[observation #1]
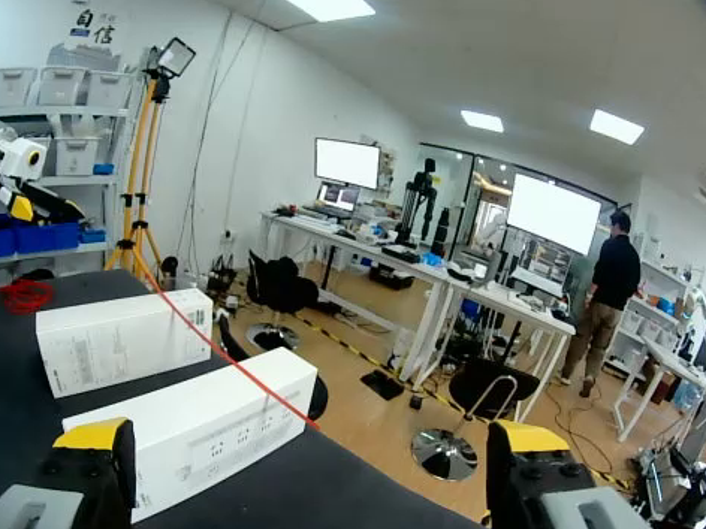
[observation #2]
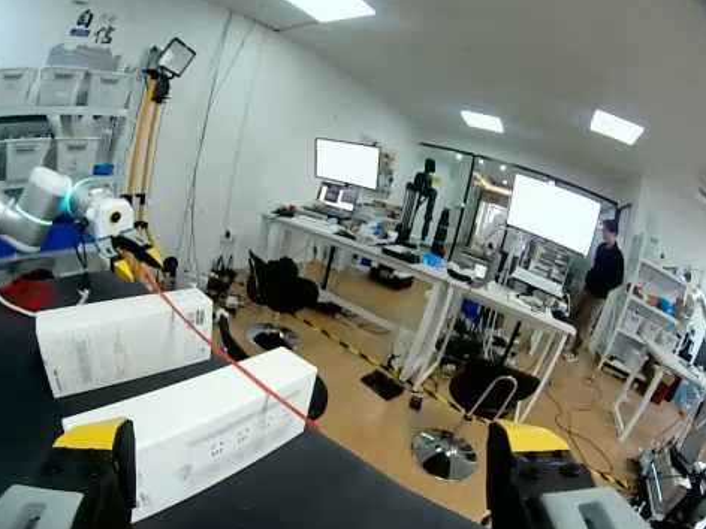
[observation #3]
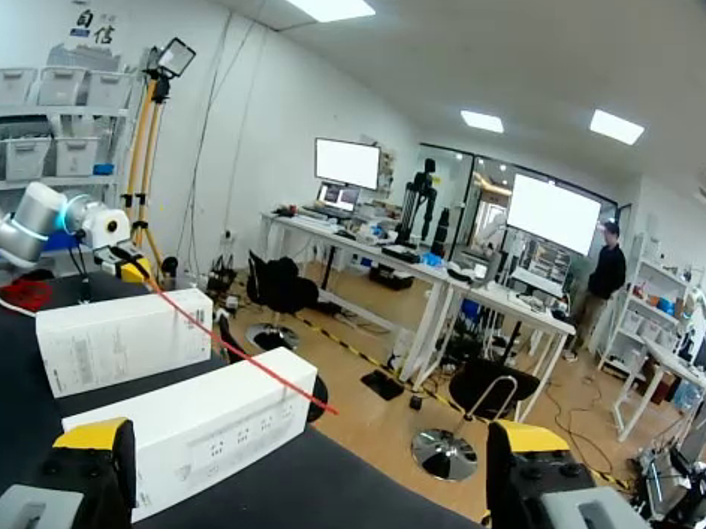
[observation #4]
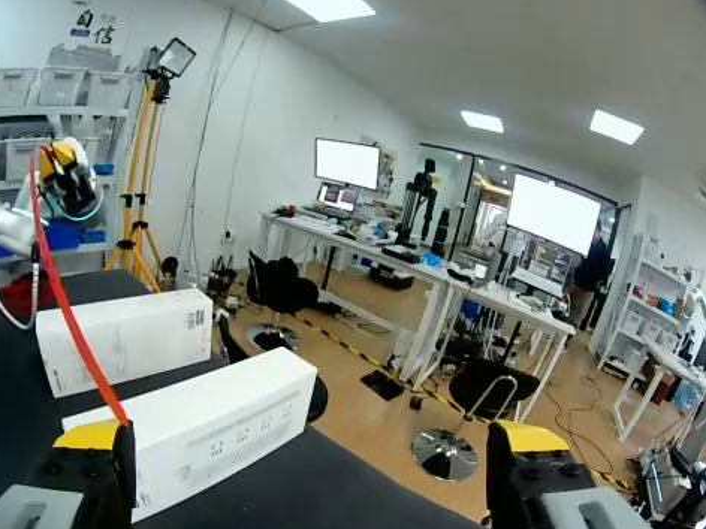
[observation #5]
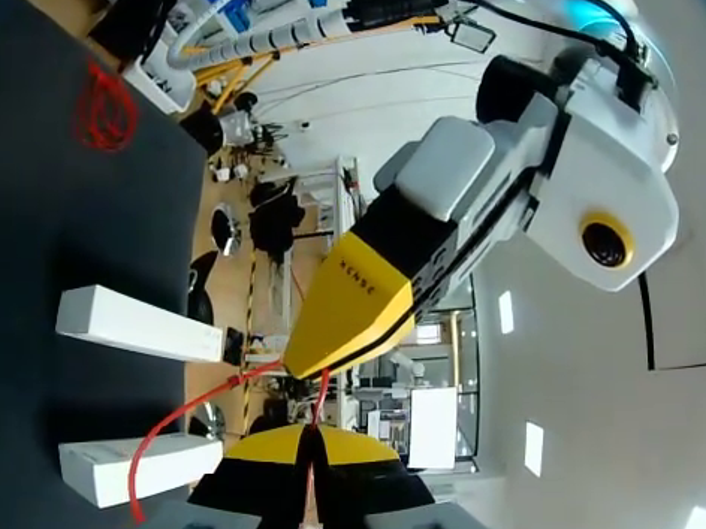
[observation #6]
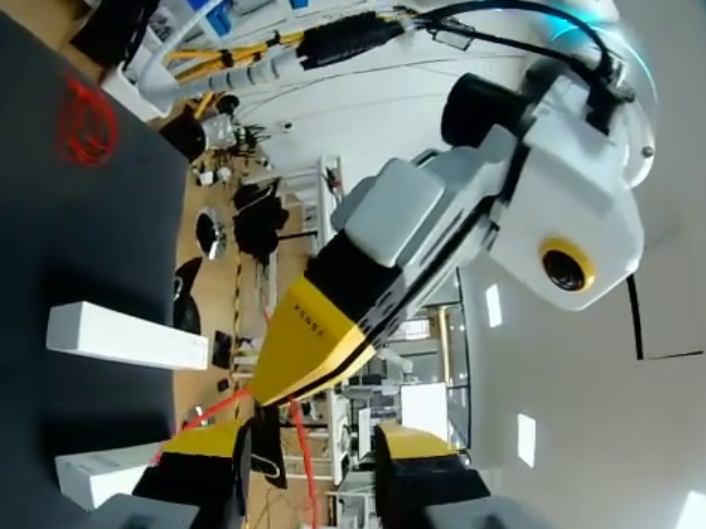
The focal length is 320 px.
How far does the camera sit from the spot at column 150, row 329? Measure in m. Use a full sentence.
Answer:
The z-distance from the camera to the spot at column 150, row 329 is 0.39 metres.
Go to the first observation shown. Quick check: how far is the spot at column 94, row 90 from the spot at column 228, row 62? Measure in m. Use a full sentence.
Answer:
The distance separating the spot at column 94, row 90 and the spot at column 228, row 62 is roughly 1.43 metres.
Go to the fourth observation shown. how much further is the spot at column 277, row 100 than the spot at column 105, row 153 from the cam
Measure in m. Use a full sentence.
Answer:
The additional distance from the camera to the spot at column 277, row 100, beyond the spot at column 105, row 153, is 1.28 metres.
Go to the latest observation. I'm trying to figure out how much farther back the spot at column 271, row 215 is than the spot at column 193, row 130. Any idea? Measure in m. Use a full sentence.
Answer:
The distance from the camera to the spot at column 271, row 215 minus the distance to the spot at column 193, row 130 comes out to 0.43 metres.
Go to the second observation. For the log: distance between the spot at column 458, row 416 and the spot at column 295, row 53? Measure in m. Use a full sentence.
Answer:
The distance from the spot at column 458, row 416 to the spot at column 295, row 53 is 3.62 metres.
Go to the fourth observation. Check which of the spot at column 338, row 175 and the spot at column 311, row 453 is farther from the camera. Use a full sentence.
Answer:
From the camera's viewpoint, the farther of the spot at column 338, row 175 and the spot at column 311, row 453 is the spot at column 338, row 175.
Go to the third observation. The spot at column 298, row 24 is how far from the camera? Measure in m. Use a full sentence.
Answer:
Relative to the camera, the spot at column 298, row 24 sits at a depth of 2.37 metres.
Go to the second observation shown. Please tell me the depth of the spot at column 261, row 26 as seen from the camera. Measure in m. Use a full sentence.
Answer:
The photo places the spot at column 261, row 26 at a depth of 2.36 metres.
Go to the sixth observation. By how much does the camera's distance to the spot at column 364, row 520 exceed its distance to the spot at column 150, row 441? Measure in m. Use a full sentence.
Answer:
The difference in camera distance, the spot at column 364, row 520 minus the spot at column 150, row 441, is 2.96 metres.
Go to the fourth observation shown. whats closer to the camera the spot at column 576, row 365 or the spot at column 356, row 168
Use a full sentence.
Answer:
Weighing the spot at column 576, row 365 against the spot at column 356, row 168 for camera distance, the nearer is the spot at column 356, row 168.
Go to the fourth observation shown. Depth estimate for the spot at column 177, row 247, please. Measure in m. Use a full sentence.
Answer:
By my estimate, the spot at column 177, row 247 is 2.47 metres from the camera.
